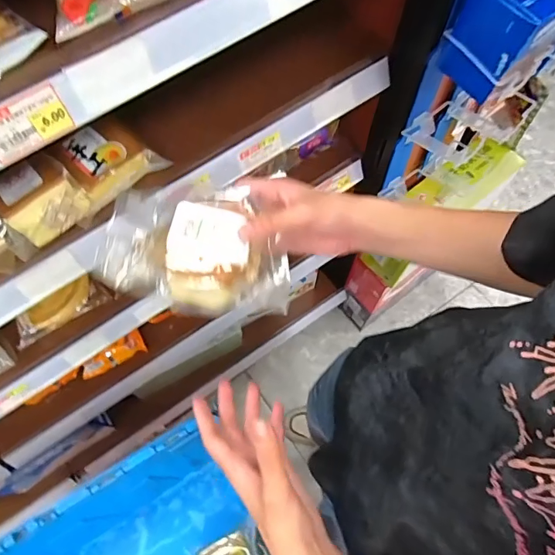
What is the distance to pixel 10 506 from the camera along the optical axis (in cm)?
118.7

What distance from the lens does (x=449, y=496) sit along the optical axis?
0.276m

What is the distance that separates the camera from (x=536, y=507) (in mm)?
236

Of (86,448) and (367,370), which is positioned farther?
(86,448)

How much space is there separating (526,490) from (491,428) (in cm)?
5.0

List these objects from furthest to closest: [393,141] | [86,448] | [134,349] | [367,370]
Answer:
[86,448] → [134,349] → [393,141] → [367,370]

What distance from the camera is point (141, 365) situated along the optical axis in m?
0.988

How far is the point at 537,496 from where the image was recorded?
23.2 centimetres

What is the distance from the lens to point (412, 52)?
0.659 m

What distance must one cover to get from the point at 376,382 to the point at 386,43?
1.622 ft

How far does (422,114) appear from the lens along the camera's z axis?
0.707 metres

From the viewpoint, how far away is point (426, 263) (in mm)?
442

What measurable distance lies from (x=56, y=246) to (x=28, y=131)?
18.1 cm

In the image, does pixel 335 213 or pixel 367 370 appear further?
pixel 367 370

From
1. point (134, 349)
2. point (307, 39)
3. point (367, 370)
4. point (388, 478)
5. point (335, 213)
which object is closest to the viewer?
point (388, 478)

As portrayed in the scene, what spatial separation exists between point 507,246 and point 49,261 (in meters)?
0.485

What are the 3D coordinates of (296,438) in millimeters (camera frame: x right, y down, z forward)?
(53, 485, 1332)

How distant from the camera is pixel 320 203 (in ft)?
1.275

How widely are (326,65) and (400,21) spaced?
0.374ft

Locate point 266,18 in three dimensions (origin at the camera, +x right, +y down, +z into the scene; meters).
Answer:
(-0.012, -0.247, 0.417)

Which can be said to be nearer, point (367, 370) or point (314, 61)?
point (367, 370)

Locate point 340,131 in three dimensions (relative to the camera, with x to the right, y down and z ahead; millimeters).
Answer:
(113, -268, 812)

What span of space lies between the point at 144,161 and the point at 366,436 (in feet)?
1.270
